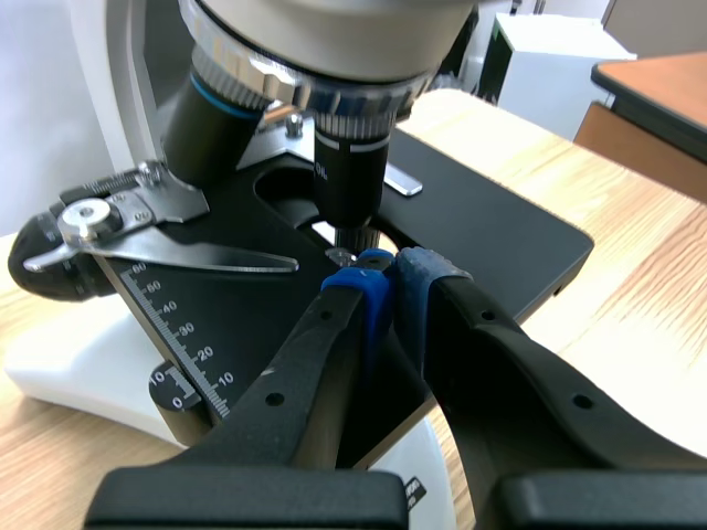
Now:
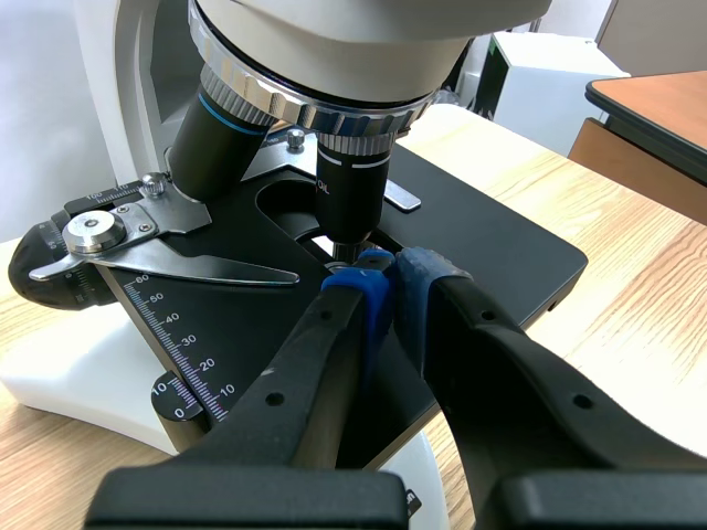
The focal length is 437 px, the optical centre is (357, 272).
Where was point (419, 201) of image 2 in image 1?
[420, 185]
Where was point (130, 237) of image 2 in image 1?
[126, 226]
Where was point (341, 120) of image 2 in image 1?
[338, 101]
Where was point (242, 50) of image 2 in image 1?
[233, 27]
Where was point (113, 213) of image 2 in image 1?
[108, 202]
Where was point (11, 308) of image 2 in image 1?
[15, 301]
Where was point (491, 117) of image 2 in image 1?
[494, 102]
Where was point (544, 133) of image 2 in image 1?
[548, 118]
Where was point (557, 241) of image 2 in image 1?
[562, 224]
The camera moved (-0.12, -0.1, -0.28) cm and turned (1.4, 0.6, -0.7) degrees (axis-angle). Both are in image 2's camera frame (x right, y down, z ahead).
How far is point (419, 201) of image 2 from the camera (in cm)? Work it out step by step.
In image 1: (420, 185)
Lens distortion: small
Corrected for the turn = (420, 185) rotated by (-1.4, -0.6, 0.7) degrees = (416, 197)
Disparity in y = 197 − 201 = -4 px, too small to triangulate
Depth by eye ≈ 17.4 cm
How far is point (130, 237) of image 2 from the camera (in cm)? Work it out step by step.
In image 1: (126, 226)
Lens distortion: small
Corrected for the turn = (126, 226) rotated by (-1.4, -0.6, 0.7) degrees = (121, 234)
Disparity in x = 121 − 130 = -9 px, too small to triangulate
Depth by eye ≈ 14.3 cm
